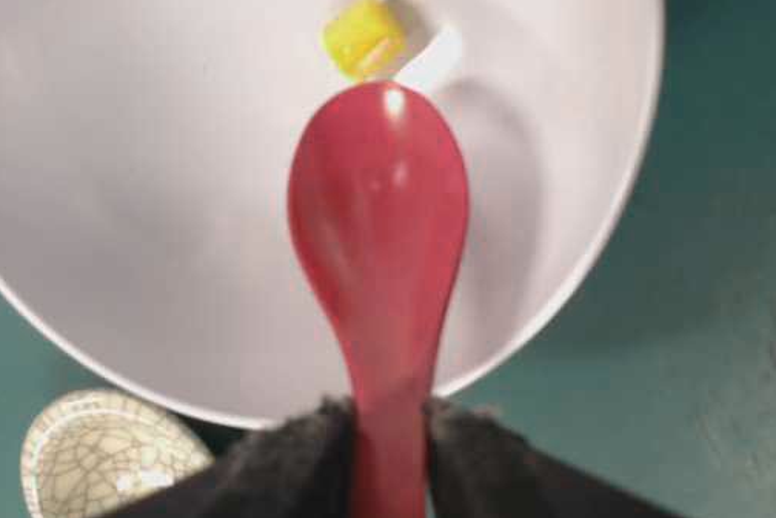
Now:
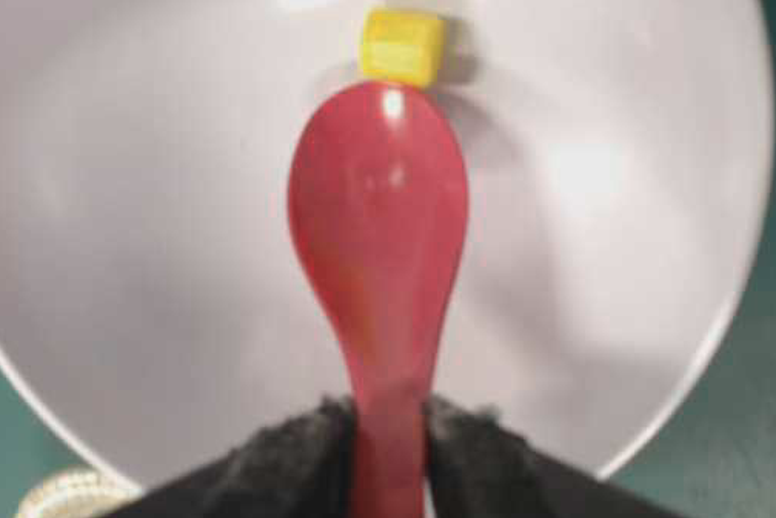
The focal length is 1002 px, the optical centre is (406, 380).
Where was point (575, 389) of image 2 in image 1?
[518, 255]
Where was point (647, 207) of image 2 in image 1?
[572, 75]
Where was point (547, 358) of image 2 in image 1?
[494, 233]
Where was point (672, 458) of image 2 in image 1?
[640, 341]
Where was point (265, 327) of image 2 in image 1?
[236, 236]
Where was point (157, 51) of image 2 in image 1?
out of view
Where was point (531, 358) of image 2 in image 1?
[481, 236]
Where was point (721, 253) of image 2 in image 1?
[631, 98]
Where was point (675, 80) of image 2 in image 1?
out of view
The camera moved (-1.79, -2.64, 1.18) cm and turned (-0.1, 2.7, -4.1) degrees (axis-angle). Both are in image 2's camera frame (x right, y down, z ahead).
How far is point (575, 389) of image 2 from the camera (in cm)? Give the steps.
In image 1: (518, 255)
Lens distortion: small
Without the rotation = (518, 255) rotated by (0.1, -2.7, 4.1) degrees = (479, 260)
Parallax in y = 260 - 389 = -129 px
Pixels from centre = 260 - 380 = -120 px
Depth = (focal length * move down - pixels from centre * move ahead) / parallax = (1002 * (-2.64) - (-120) * 1.18) / (-129) = (-2645.28 - (-141.6)) / (-129) = -2503.68 / (-129) = 19.4 cm
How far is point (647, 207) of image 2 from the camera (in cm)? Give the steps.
In image 1: (572, 75)
Lens distortion: small
Without the rotation = (572, 75) rotated by (0.1, -2.7, 4.1) degrees = (545, 86)
Parallax in y = 86 - 207 = -121 px
Pixels from centre = 86 - 380 = -294 px
Depth = (focal length * move down - pixels from centre * move ahead) / parallax = (1002 * (-2.64) - (-294) * 1.18) / (-121) = (-2645.28 - (-346.92)) / (-121) = -2298.36 / (-121) = 19.0 cm
